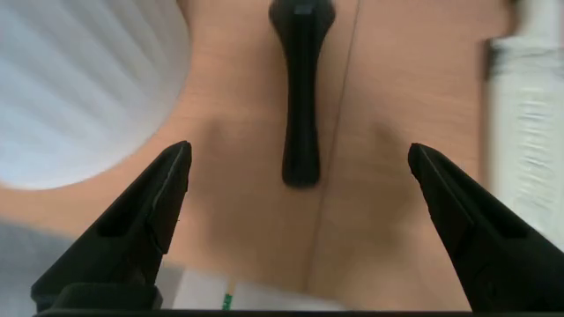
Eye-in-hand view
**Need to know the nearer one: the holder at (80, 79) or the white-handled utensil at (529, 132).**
holder

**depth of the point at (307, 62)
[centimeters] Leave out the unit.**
18.6

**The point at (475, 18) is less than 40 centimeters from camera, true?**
Yes.

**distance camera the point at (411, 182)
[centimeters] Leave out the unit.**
18.1

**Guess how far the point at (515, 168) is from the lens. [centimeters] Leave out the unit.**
17.7

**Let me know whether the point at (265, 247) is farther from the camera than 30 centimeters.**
No.

